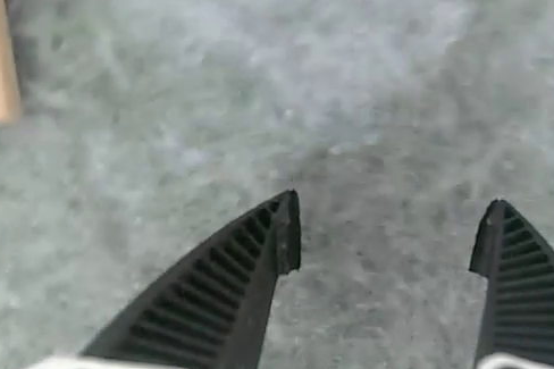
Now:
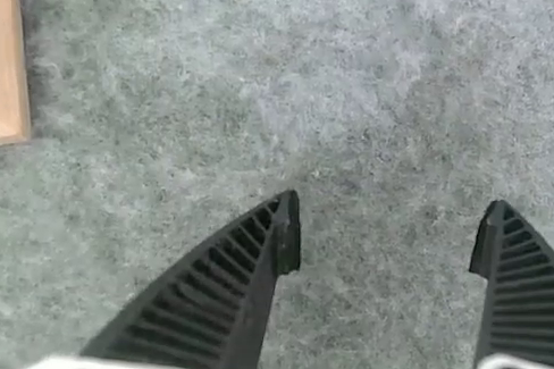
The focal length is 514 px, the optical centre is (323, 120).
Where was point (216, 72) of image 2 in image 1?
[221, 35]
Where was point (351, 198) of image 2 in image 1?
[372, 176]
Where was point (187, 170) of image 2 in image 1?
[194, 150]
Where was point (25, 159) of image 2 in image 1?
[19, 139]
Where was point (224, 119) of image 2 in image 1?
[231, 90]
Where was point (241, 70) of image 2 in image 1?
[249, 33]
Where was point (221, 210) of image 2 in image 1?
[231, 193]
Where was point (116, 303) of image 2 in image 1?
[124, 292]
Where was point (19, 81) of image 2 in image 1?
[3, 54]
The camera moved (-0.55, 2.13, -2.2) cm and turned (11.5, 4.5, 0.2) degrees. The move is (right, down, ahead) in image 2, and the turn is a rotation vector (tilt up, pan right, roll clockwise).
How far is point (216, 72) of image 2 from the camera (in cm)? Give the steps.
Match in image 1: (221, 35)
Lens distortion: small
Without the rotation = (221, 35) rotated by (-11.5, -4.5, -0.2) degrees = (180, 139)
Disparity in y = 139 - 72 = 67 px
Pixels from centre = 139 - 120 = 19 px
Depth = (focal length * move down - pixels from centre * move ahead) / disparity = (514 * 2.13 - 19 * (-2.2)) / 67 = (1094.82 - (-41.8)) / 67 = 1136.62 / 67 = 17.0 cm
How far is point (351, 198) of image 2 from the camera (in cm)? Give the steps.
Match in image 1: (372, 176)
Lens distortion: small
Without the rotation = (372, 176) rotated by (-11.5, -4.5, -0.2) degrees = (333, 284)
Disparity in y = 284 - 198 = 86 px
Pixels from centre = 284 - 120 = 164 px
Depth = (focal length * move down - pixels from centre * move ahead) / disparity = (514 * 2.13 - 164 * (-2.2)) / 86 = (1094.82 - (-360.8)) / 86 = 1455.62 / 86 = 16.9 cm
